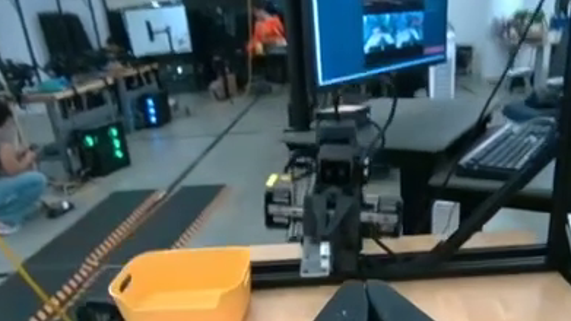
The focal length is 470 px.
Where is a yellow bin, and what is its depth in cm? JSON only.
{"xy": [178, 289], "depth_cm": 81.4}
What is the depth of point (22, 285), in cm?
270.1
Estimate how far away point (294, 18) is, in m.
1.06
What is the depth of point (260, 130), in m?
5.85
